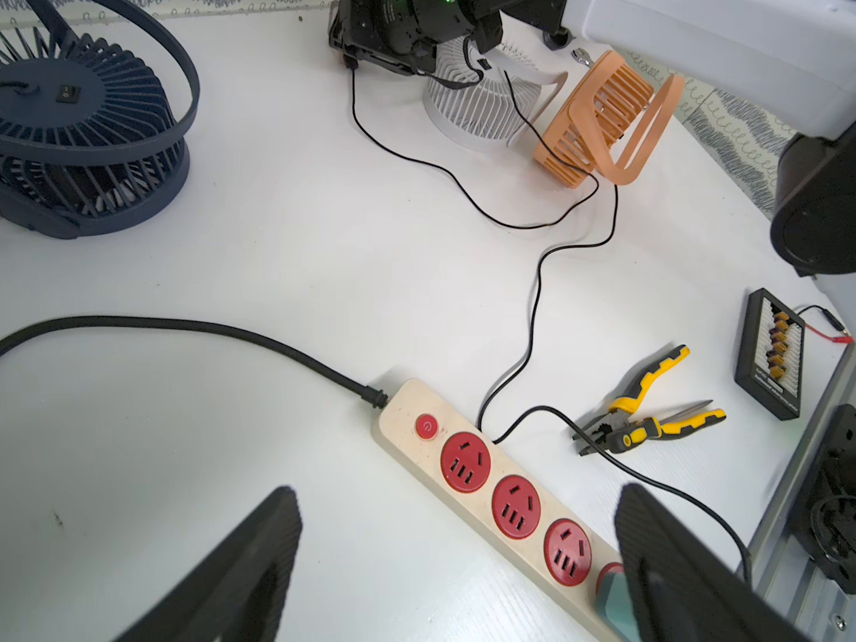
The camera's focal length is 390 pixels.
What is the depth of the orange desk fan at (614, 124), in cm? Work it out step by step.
True size ≈ 9.4 cm
Edges: (568, 98), (654, 148)
Size in the image = √((654 - 568)² + (148 - 98)²) = 99 px
Distance = focal length × true size / size in the image = 390 × 9.4 / 99 = 37.0 cm
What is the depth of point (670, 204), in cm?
54.4
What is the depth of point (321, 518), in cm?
25.6
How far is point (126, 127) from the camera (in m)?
0.259
